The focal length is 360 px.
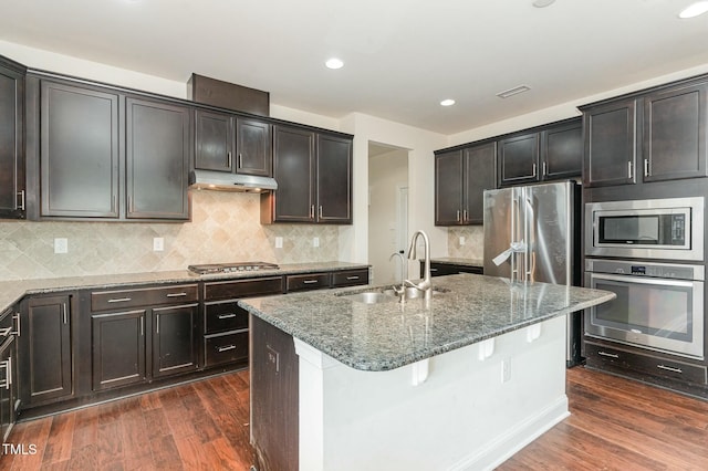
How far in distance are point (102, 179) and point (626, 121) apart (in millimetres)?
4354

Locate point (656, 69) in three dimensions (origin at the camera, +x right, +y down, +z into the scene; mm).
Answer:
(2699, -1485, 3252)

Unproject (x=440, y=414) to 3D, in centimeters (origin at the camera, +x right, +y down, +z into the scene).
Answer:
(42, 87, 177)

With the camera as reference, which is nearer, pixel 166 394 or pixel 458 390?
pixel 458 390

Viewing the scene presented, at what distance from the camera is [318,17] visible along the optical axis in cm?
246

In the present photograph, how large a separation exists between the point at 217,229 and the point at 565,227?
342 centimetres

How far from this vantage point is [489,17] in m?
2.45

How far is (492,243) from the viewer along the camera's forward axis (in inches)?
161

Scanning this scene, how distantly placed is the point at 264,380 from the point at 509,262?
2.94 m

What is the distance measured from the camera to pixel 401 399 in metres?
1.62

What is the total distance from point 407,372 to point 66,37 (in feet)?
10.9

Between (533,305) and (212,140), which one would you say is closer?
(533,305)

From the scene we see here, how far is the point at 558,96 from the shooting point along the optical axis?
3.91m

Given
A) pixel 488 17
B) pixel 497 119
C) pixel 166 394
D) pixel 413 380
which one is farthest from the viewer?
pixel 497 119

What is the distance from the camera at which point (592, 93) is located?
3.81 meters

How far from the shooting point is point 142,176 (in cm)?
304

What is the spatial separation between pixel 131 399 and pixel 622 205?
4.32 meters

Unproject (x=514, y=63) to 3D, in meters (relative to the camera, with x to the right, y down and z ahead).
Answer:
(1.38, -1.48, 3.13)

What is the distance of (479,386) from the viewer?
196 cm

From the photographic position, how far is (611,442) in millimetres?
2211

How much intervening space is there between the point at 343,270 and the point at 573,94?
3065 millimetres

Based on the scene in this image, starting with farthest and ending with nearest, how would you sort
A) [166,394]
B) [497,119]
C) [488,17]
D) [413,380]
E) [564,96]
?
[497,119] → [564,96] → [166,394] → [488,17] → [413,380]

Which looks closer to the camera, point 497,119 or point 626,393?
point 626,393
